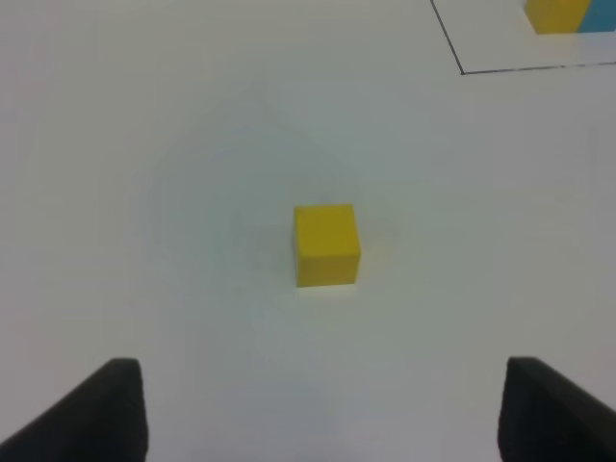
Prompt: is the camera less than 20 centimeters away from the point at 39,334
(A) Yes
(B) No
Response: B

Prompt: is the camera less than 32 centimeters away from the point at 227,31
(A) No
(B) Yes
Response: A

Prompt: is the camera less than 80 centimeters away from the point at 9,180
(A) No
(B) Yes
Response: B

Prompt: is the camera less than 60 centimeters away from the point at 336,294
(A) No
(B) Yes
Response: B

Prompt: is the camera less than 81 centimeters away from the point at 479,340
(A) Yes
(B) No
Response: A

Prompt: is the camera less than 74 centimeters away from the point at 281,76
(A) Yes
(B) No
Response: A

